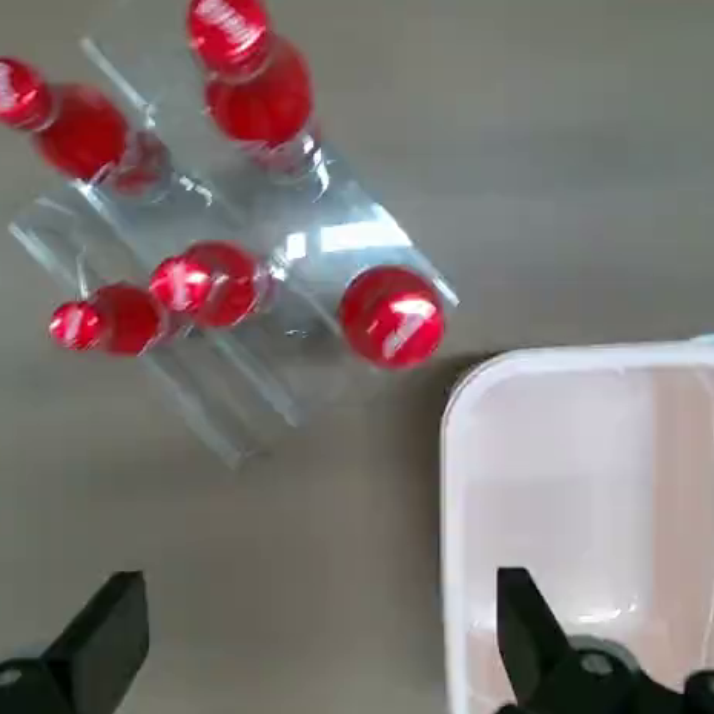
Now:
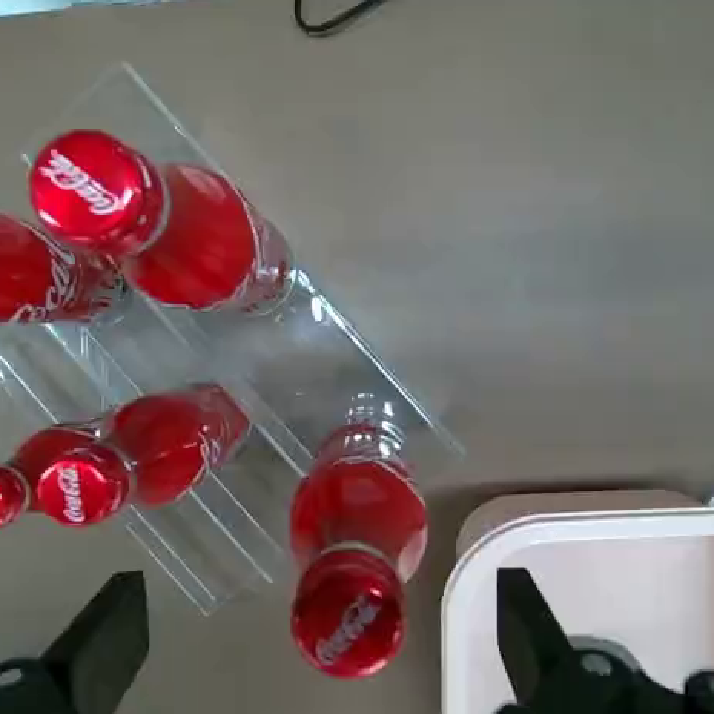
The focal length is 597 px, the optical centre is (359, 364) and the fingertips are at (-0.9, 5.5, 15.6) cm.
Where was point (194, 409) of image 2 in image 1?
[249, 256]
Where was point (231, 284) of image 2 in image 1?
[294, 131]
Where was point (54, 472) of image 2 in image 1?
[164, 270]
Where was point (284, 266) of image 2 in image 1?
[317, 141]
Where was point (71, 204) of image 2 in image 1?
[212, 35]
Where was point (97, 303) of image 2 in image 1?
[151, 176]
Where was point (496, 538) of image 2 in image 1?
[487, 368]
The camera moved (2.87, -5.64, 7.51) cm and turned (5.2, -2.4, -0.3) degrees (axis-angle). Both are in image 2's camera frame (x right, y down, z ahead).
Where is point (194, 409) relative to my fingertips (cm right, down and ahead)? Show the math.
Match in image 1: (249, 256)
Lens distortion: small
Corrected for the turn = (249, 256) rotated by (-5.2, 2.4, 0.3) degrees = (276, 311)
Disparity in y = 311 - 409 = -98 px
Pixels from centre = 311 - 364 = -53 px
Depth = (focal length * move down - pixels from centre * move ahead) / disparity = (597 * (-5.64) - (-53) * 7.51) / (-98) = (-3367.08 - (-398.03)) / (-98) = -2969.05 / (-98) = 30.3 cm
Right of the camera = (x - centre x) * depth / focal length = (194 - 359) * 30.3 / 597 = -8.4 cm
Down from the camera = (y - centre y) * depth / focal length = (409 - 364) * 30.3 / 597 = 2.3 cm
Offset = (right, down, depth) - fingertips = (-8.4, 2.3, 30.3) - (-0.9, 5.5, 15.6) = (-7.5, -3.2, 14.7) cm
Between the fingers? no
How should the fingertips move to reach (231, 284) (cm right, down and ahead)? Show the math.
Match in image 1: (294, 131)
Lens distortion: small
Corrected for the turn = (294, 131) rotated by (-5.2, 2.4, 0.3) degrees = (322, 192)
Disparity in y = 192 - 284 = -92 px
Pixels from centre = 192 - 364 = -172 px
Depth = (focal length * move down - pixels from centre * move ahead) / disparity = (597 * (-5.64) - (-172) * 7.51) / (-92) = (-3367.08 - (-1291.72)) / (-92) = -2075.36 / (-92) = 22.6 cm
Right of the camera = (x - centre x) * depth / focal length = (231 - 359) * 22.6 / 597 = -4.8 cm
Down from the camera = (y - centre y) * depth / focal length = (284 - 364) * 22.6 / 597 = -3.0 cm
Offset = (right, down, depth) - fingertips = (-4.8, -3.0, 22.6) - (-0.9, 5.5, 15.6) = (-3.9, -8.5, 7.0) cm
Between the fingers? no
